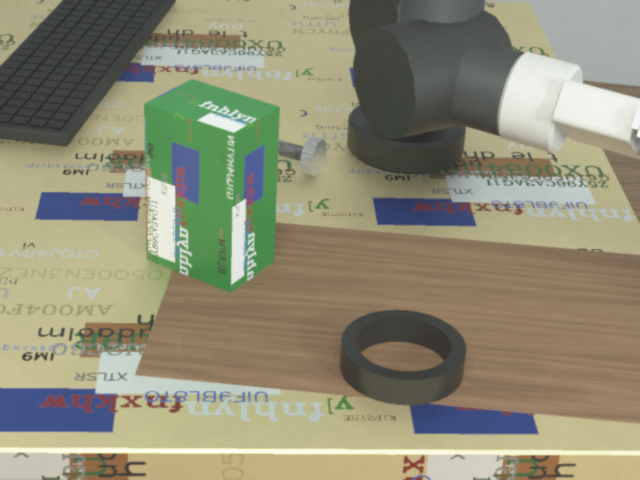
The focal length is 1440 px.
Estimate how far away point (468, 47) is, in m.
1.16
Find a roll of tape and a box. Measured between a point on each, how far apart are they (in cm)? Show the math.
Roll of tape: at (396, 380), depth ≈ 110.3 cm
Box: at (211, 183), depth ≈ 120.3 cm
Offset across the image ≈ 21.6 cm
Depth offset = 120.3 - 110.3 = 10.0 cm
Total distance = √(offset across the image² + depth offset²) = √(21.6² + 10.0²) = 23.8 cm
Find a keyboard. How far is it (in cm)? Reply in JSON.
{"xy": [71, 66], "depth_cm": 161.0}
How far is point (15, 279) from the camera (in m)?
1.25
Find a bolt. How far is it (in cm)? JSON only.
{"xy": [306, 154], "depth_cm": 142.2}
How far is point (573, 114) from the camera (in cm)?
110.7
